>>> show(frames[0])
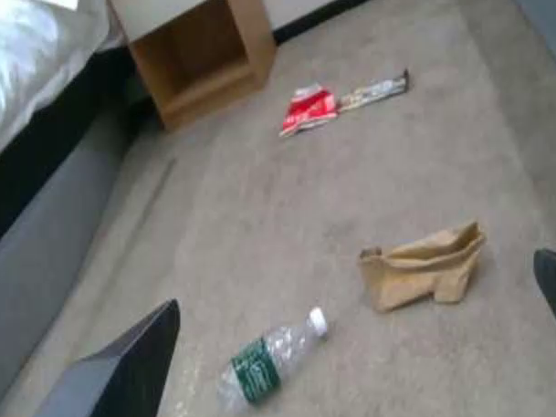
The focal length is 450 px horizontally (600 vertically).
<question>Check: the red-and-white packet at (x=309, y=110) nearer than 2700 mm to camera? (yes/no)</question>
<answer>yes</answer>
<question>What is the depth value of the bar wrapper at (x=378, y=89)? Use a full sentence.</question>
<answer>The scene depth at the bar wrapper at (x=378, y=89) is 1138 mm.</answer>
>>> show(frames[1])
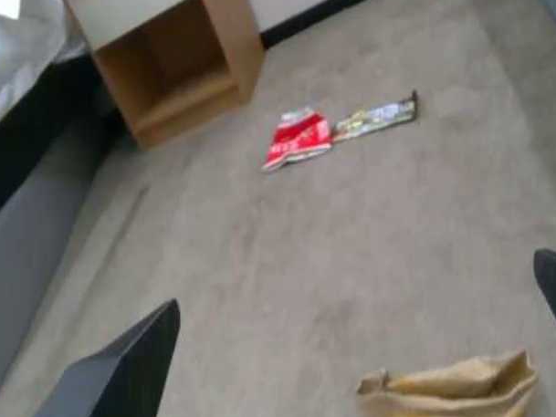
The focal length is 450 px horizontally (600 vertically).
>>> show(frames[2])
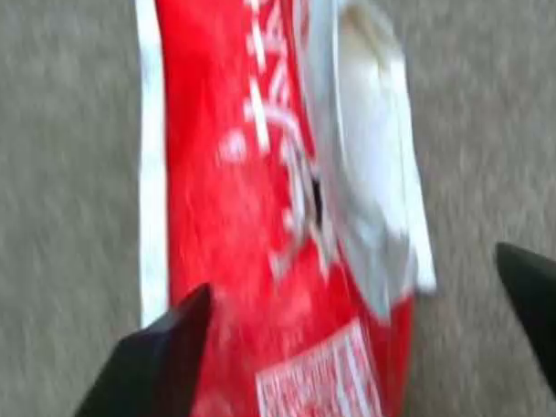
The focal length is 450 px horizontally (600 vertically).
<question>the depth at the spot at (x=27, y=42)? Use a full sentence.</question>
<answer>From the viewpoint of this photo, the spot at (x=27, y=42) is 166 mm away.</answer>
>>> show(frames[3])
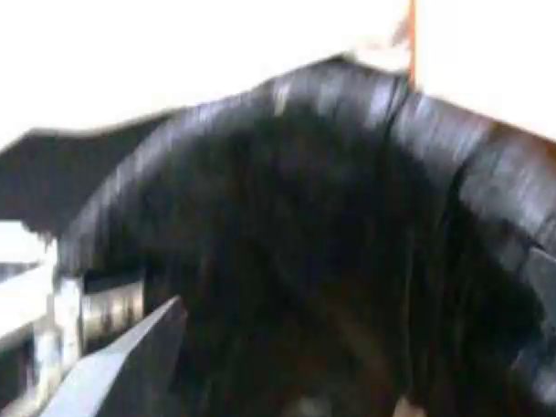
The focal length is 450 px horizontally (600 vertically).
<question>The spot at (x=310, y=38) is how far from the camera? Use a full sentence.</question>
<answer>Relative to the camera, the spot at (x=310, y=38) sits at a depth of 541 mm.</answer>
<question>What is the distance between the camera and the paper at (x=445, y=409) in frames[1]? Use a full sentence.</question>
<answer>The image puts the paper at (x=445, y=409) in frames[1] at a depth of 443 mm.</answer>
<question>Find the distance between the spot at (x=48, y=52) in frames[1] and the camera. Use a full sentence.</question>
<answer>The spot at (x=48, y=52) in frames[1] lies at roughly 1232 mm from the camera.</answer>
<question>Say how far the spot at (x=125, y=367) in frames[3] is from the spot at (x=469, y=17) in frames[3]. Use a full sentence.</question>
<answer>A straight line from the spot at (x=125, y=367) in frames[3] to the spot at (x=469, y=17) in frames[3] would be 466 mm long.</answer>
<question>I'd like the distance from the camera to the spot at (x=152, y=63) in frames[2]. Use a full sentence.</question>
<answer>The spot at (x=152, y=63) in frames[2] has a depth from the camera of 163 mm.</answer>
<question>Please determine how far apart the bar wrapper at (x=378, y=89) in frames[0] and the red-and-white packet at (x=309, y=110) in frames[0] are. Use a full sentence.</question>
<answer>A string stretched from the bar wrapper at (x=378, y=89) in frames[0] to the red-and-white packet at (x=309, y=110) in frames[0] would measure 186 mm.</answer>
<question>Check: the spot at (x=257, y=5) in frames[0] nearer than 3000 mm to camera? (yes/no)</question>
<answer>yes</answer>
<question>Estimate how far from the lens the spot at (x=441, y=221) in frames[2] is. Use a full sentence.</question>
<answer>The range from the camera to the spot at (x=441, y=221) in frames[2] is 149 mm.</answer>
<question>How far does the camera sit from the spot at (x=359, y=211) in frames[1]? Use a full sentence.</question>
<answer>The depth of the spot at (x=359, y=211) in frames[1] is 785 mm.</answer>
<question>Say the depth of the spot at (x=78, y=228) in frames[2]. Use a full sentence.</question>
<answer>The scene depth at the spot at (x=78, y=228) in frames[2] is 154 mm.</answer>
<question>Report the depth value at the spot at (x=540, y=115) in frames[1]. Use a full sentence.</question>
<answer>The spot at (x=540, y=115) in frames[1] is at a depth of 714 mm.</answer>
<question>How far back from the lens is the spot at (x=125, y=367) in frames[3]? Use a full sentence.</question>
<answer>The spot at (x=125, y=367) in frames[3] sits 85 mm from the camera.</answer>
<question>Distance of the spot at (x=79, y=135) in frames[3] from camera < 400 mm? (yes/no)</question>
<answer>no</answer>
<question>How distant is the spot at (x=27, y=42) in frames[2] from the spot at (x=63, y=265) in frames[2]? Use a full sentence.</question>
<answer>The distance of the spot at (x=63, y=265) in frames[2] from the spot at (x=27, y=42) in frames[2] is about 62 mm.</answer>
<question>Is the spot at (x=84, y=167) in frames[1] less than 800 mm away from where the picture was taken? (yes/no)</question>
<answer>no</answer>
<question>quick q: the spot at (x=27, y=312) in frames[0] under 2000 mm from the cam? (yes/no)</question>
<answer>yes</answer>
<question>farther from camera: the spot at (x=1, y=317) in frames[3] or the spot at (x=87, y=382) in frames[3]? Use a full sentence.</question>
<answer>Comparing the spot at (x=1, y=317) in frames[3] with the spot at (x=87, y=382) in frames[3], the object at greater depth is the spot at (x=1, y=317) in frames[3].</answer>
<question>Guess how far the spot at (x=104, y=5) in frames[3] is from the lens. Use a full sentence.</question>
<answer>The distance between the lens and the spot at (x=104, y=5) in frames[3] is 466 mm.</answer>
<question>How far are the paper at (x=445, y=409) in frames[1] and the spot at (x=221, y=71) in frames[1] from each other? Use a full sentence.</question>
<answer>Taking depth into account, the paper at (x=445, y=409) in frames[1] and the spot at (x=221, y=71) in frames[1] are 1141 mm apart.</answer>
